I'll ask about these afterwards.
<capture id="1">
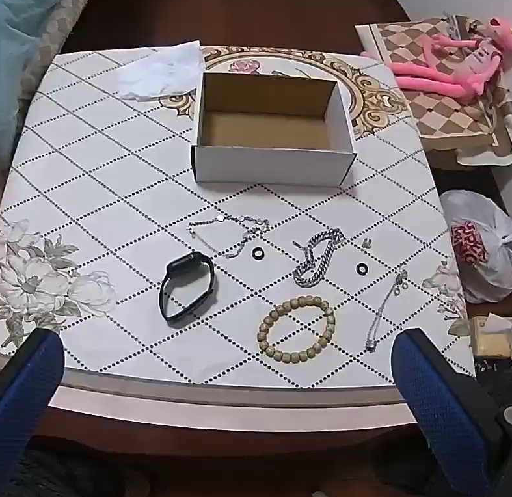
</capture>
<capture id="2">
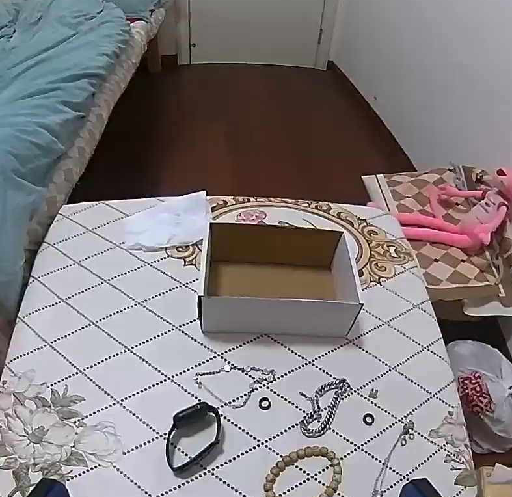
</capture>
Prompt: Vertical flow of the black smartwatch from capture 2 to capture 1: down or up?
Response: up

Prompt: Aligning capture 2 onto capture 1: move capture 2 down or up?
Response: up

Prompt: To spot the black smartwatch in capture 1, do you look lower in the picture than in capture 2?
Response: no

